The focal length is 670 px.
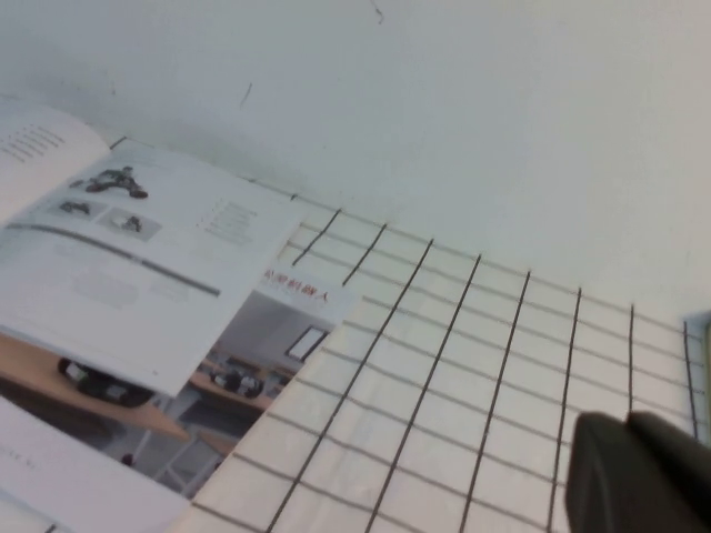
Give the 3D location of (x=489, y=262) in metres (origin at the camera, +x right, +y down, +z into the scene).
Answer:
(0.129, -0.017, 0.637)

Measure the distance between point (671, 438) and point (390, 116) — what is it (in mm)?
529

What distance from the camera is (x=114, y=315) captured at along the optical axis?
1.500ft

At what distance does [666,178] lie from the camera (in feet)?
1.836

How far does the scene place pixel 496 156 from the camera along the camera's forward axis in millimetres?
593

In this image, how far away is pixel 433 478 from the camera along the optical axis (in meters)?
0.416

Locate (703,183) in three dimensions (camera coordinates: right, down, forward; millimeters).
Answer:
(285, -79, 553)

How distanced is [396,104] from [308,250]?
15.0 centimetres

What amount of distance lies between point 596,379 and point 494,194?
0.186m

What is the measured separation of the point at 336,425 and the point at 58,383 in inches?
6.71

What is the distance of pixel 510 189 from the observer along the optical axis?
60.6cm

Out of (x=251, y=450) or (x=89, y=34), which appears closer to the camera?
(x=251, y=450)

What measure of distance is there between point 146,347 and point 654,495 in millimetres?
394

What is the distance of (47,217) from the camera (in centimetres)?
53.5

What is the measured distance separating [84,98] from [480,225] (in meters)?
0.419

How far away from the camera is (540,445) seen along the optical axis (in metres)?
0.458

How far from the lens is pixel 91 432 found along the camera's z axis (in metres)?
0.385

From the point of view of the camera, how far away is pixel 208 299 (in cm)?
49.7

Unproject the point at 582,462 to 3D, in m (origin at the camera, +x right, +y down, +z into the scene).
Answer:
(0.037, 0.029, 0.110)
